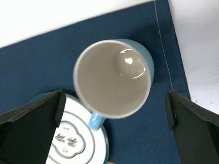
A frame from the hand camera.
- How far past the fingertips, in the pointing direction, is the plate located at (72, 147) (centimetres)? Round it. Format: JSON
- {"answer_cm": 3}
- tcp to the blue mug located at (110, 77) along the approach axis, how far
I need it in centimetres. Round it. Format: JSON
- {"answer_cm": 8}
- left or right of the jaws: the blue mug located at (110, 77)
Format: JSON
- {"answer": "left"}
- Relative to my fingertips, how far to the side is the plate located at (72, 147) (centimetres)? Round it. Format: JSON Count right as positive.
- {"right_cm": -9}
